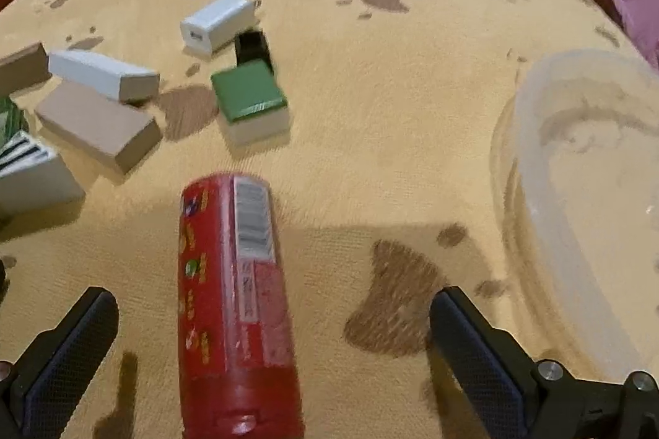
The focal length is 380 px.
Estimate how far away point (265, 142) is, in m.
0.180
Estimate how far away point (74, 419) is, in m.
0.103
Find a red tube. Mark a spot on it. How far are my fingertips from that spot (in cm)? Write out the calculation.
Where the fingertips would meet: at (279, 285), depth: about 12.9 cm
Red tube: at (238, 301), depth: about 10.3 cm
Forward = object depth - fingertip depth = 10.3 - 12.9 = -2.6 cm
Right of the fingertips: about -1.2 cm
Down from the fingertips: about -0.3 cm
Distance = sqrt(forward^2 + right^2 + down^2) = sqrt((-2.6)^2 + (-1.2)^2 + (-0.3)^2) = 2.9 cm
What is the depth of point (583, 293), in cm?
8.3
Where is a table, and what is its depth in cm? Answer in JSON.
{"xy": [337, 4], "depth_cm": 26.6}
